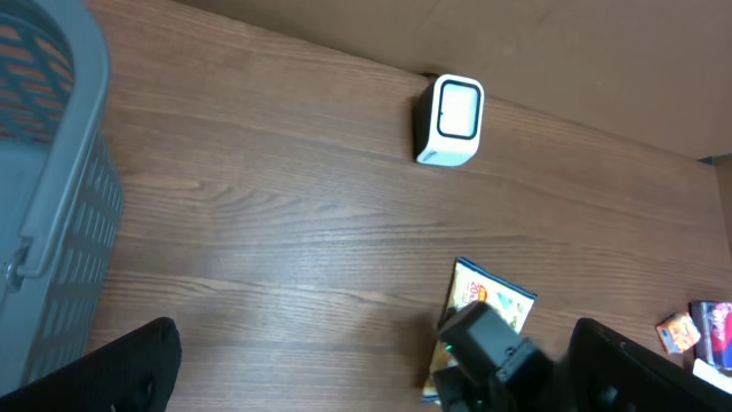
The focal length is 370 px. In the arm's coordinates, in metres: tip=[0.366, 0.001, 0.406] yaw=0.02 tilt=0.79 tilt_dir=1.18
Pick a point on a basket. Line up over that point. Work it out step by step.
Basket: at (60, 177)
Where the gripper would land: (243, 308)
Error right in the image ≈ -0.119 m
Error up in the image ≈ 0.070 m
Image right, in the arm's axes = (cos(yaw), sin(yaw)) = (cos(0.02), sin(0.02)) = (1.000, 0.020)
Image up, in the arm's axes = (-sin(yaw), cos(yaw)) = (-0.020, 1.000)
Move = error right × image right + error up × image up = -0.119 × (1.000, 0.020) + 0.070 × (-0.020, 1.000) = (-0.120, 0.068) m
Target = tip + move = (0.366, 0.001) + (-0.120, 0.068) = (0.246, 0.069) m
Length of the move = √((-0.120)² + 0.068²) = 0.138 m
Lined up to begin with (within 0.02 m)? 0.138 ≥ 0.02, so no
